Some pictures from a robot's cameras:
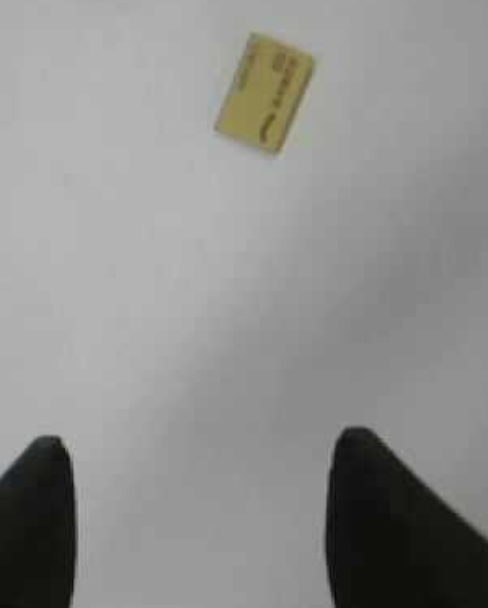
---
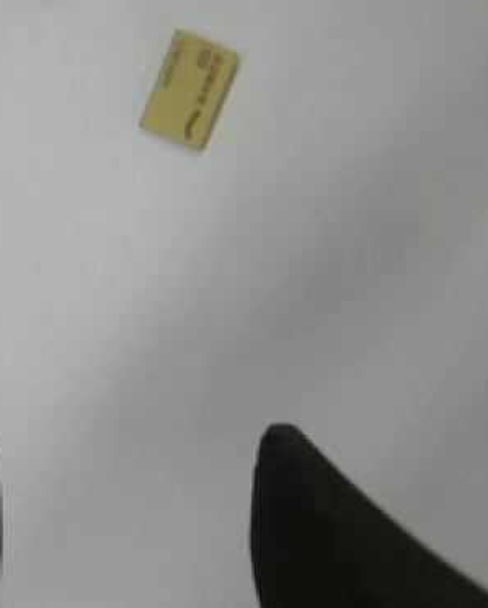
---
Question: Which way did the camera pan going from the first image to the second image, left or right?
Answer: right

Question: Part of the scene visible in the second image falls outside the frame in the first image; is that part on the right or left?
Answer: right

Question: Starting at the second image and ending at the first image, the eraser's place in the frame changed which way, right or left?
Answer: right

